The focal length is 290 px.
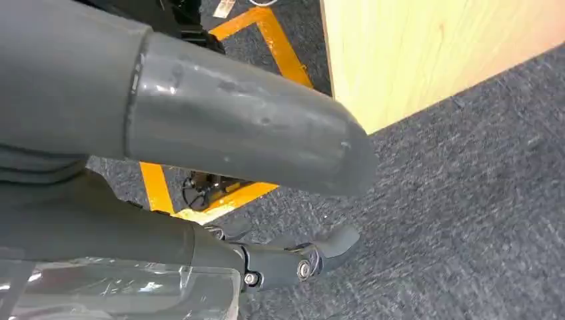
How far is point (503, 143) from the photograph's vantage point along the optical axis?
2.100 feet

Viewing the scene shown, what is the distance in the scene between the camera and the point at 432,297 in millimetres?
578

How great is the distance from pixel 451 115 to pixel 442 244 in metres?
0.305

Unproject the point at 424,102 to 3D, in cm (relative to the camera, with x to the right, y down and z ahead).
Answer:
(33.0, -14.0, 66.9)

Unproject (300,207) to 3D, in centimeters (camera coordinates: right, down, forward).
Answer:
(4.1, 11.0, 70.0)

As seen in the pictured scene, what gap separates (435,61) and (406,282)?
44.3cm

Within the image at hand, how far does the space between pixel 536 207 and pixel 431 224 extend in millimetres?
205

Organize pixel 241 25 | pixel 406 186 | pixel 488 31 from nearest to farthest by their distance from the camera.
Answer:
pixel 488 31
pixel 406 186
pixel 241 25

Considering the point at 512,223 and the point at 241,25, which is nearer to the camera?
the point at 512,223

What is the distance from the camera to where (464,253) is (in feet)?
1.936

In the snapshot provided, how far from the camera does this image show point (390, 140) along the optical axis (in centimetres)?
69.9

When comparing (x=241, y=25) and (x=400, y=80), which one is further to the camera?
(x=241, y=25)

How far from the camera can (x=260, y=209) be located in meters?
0.722

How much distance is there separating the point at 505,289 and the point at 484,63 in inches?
18.26

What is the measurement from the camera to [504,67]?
672mm

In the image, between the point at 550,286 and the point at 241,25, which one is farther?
the point at 241,25

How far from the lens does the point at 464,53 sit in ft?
1.788

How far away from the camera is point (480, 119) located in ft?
2.188

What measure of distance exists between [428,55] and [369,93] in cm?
11.5

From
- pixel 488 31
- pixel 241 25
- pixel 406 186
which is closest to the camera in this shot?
pixel 488 31

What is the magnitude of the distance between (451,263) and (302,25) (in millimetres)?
749

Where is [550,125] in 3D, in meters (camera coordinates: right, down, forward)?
(0.591, -0.082, 0.631)

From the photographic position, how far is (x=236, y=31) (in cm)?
92.8
